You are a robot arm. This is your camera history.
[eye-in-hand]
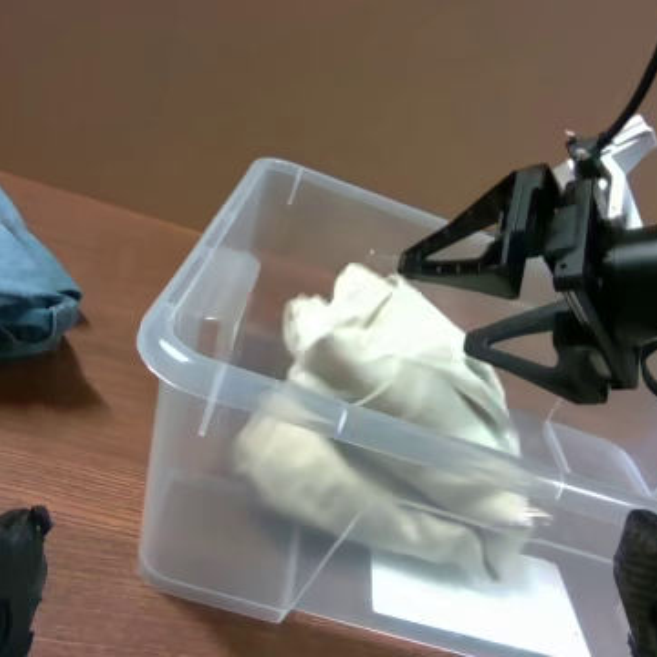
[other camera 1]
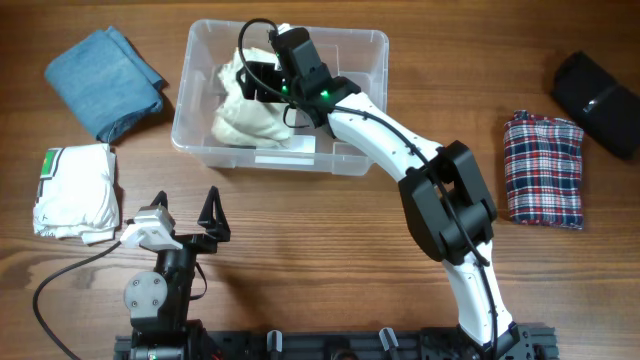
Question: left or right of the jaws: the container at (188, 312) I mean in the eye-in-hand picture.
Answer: left

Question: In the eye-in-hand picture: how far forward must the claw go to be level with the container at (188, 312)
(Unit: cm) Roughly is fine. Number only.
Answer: 14

